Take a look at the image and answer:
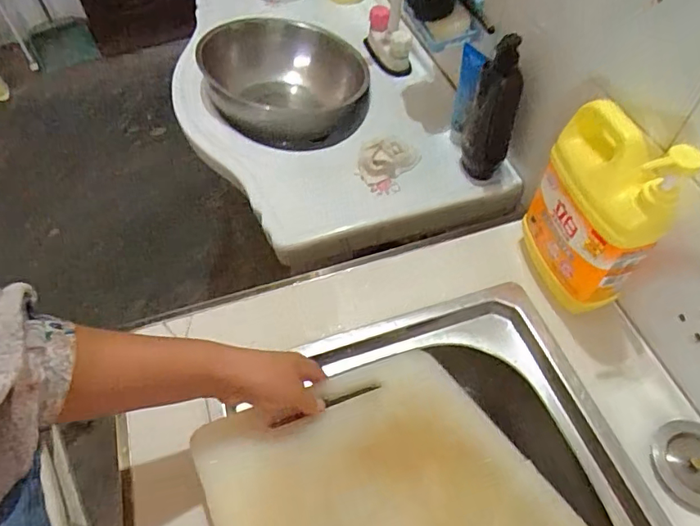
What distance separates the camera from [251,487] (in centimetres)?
43.1

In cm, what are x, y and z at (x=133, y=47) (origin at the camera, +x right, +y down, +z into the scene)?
(-94.8, -94.7, 221.6)

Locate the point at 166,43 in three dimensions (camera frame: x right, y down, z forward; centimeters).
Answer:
(-78.0, -93.6, 215.0)

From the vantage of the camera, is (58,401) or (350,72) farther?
(350,72)

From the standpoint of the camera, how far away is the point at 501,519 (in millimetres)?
437

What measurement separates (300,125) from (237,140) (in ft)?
0.37

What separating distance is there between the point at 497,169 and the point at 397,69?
315mm

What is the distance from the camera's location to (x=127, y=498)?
512 millimetres

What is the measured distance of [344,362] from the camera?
60.1cm

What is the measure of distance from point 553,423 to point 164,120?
6.567 ft

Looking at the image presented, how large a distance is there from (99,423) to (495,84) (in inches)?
44.27

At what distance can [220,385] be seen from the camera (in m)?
0.43

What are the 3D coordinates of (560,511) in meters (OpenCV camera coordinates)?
(0.187, 0.221, 0.453)

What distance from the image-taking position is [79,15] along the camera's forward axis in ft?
7.23

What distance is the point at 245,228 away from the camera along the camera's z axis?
1.67 meters

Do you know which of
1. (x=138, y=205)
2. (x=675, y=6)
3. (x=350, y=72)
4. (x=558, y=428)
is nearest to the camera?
(x=558, y=428)

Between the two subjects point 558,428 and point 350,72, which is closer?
point 558,428

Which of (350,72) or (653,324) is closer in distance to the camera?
(653,324)

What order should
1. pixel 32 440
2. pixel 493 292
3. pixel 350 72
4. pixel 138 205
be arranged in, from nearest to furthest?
1. pixel 32 440
2. pixel 493 292
3. pixel 350 72
4. pixel 138 205

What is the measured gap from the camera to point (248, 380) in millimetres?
433

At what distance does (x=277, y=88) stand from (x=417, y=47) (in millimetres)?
300

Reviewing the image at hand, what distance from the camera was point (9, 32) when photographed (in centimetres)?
219.1

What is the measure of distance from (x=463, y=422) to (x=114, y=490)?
3.010 ft
